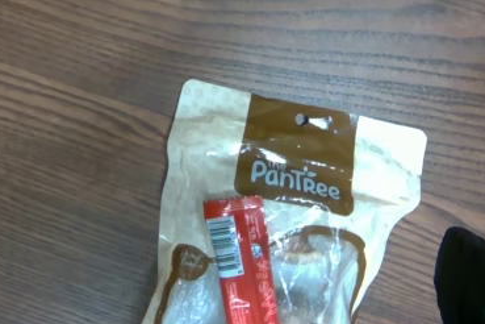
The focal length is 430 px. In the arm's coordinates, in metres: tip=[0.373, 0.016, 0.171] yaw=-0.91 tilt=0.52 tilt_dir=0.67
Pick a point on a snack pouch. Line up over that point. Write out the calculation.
Snack pouch: pixel (329, 161)
Spot straight below the gripper: (204, 176)
Offset right in the picture ~ 0.075 m
Offset up in the picture ~ 0.009 m
Picture right, in the arm's axes = (cos(yaw), sin(yaw)) = (cos(-0.91), sin(-0.91)) = (0.614, -0.790)
Picture up, in the arm's axes = (-sin(yaw), cos(yaw)) = (0.790, 0.614)
Move = offset right * picture right + offset up * picture up = 0.075 * (0.614, -0.790) + 0.009 * (0.790, 0.614) = (0.053, -0.054) m
New position = tip + move = (0.373, 0.016) + (0.053, -0.054) = (0.426, -0.038) m
Distance to move = sqrt(0.053**2 + (-0.054)**2) = 0.076 m
Lined up to begin with (within 0.02 m)? 0.076 >= 0.02, so no
